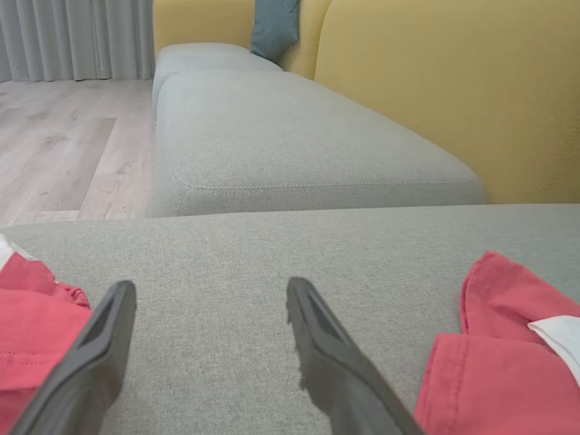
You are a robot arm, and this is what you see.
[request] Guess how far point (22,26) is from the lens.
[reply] 295.6 centimetres
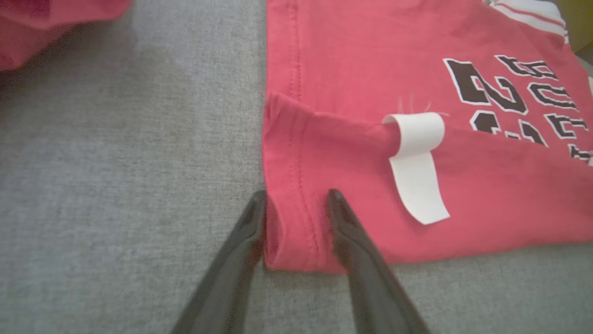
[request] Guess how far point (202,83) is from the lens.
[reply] 11.1 centimetres
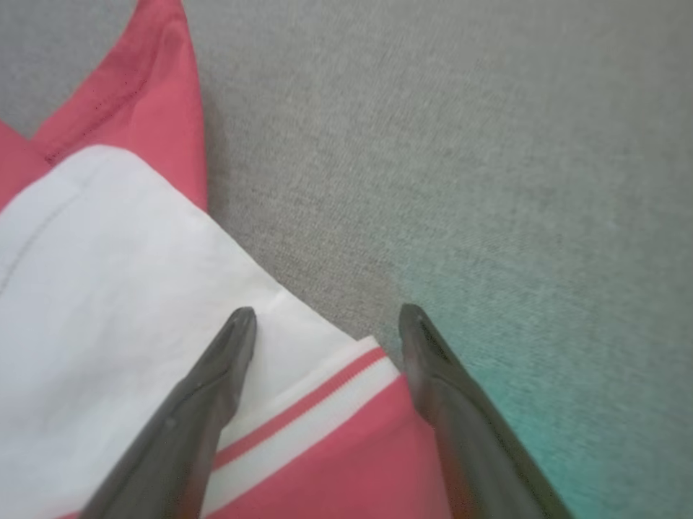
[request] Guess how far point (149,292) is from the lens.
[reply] 10.2 centimetres
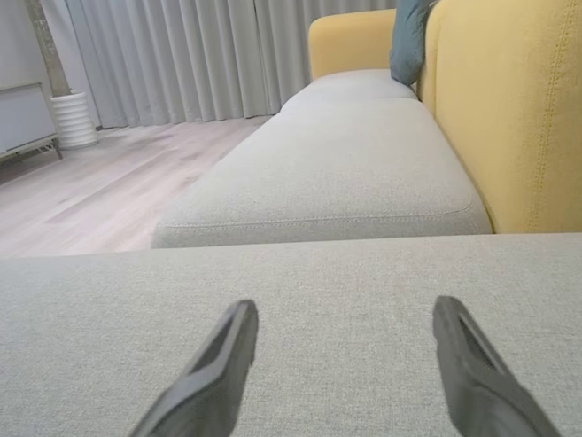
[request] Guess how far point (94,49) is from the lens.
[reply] 406.6 centimetres
